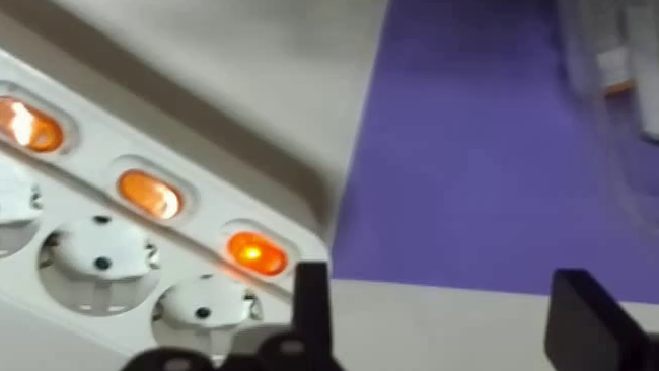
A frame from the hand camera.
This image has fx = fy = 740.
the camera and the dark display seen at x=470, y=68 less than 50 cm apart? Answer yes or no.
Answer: I can't find the dark display in this picture.
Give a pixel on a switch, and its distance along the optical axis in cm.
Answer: x=255, y=252, 25 cm
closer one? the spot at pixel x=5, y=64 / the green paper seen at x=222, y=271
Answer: I don't see the green paper anywhere in the frame.
